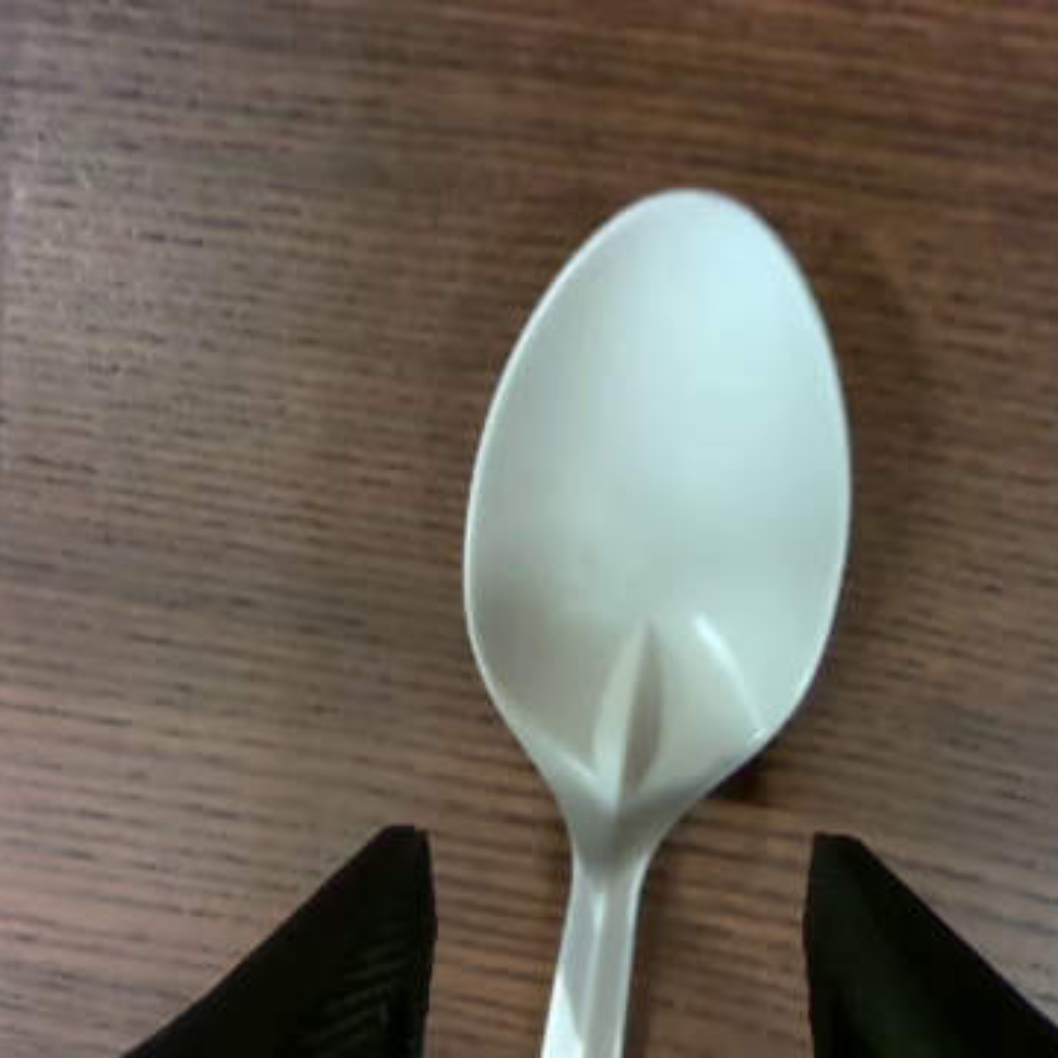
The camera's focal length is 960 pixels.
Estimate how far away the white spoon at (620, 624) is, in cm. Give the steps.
True size: about 3.6 cm
Edges: (468, 624), (830, 624)
Size in pixels = 830 - 468 = 362 px
Depth = focal length * true size / size in pixels = 960 * 3.6 / 362 = 9.5 cm
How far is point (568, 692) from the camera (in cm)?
9.8
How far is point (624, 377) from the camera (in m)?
0.088
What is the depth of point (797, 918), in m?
0.111
